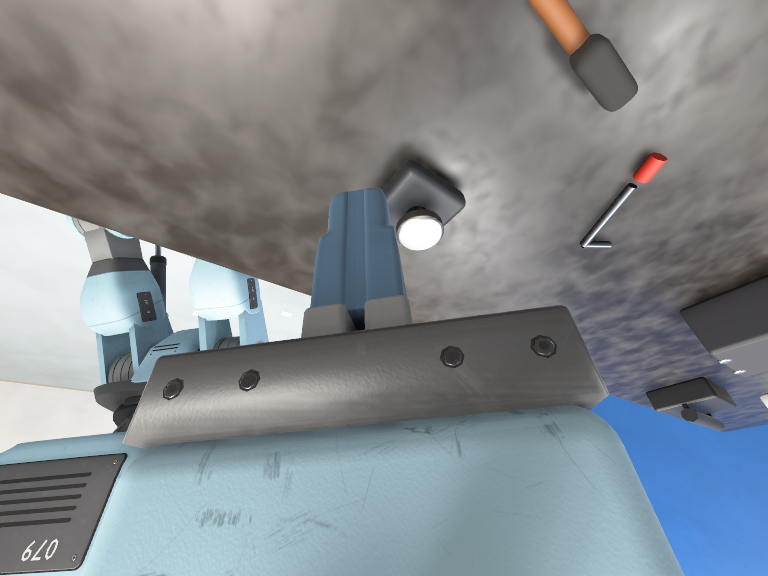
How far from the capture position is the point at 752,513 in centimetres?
151.3

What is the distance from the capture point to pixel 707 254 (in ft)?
1.475

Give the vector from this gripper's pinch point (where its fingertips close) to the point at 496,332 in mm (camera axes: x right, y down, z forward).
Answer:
(30, 34, -64)

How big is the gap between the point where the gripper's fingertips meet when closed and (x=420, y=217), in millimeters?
176

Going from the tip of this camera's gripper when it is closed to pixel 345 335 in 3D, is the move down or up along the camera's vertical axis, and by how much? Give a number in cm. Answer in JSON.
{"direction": "down", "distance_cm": 3.5}

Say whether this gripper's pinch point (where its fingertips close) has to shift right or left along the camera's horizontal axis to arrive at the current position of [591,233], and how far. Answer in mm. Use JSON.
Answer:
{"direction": "right", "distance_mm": 267}

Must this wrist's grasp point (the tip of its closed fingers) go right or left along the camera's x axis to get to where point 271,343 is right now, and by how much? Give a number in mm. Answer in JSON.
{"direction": "left", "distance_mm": 19}

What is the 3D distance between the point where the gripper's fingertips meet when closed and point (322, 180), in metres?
0.217

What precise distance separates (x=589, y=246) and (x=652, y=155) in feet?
0.409

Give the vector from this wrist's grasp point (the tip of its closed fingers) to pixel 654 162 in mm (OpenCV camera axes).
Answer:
(274, -99, 180)

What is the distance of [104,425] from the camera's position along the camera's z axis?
3074mm

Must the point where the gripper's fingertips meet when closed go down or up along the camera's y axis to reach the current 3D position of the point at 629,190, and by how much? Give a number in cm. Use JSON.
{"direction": "up", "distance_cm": 8.1}

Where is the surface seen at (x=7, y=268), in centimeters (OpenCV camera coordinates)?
(-205.3, -10.6, 170.5)

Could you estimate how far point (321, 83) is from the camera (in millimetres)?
251

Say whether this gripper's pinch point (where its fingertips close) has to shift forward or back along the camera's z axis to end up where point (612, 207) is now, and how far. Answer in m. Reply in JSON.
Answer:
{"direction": "forward", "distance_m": 0.231}

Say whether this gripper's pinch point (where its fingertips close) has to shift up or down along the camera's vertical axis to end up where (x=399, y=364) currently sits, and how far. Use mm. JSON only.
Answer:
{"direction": "down", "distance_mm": 40}

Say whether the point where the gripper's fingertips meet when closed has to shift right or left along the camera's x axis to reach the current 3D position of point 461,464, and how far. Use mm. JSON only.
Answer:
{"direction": "right", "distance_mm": 20}

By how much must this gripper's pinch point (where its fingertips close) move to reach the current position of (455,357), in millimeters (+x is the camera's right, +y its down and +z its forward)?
(21, 39, -66)
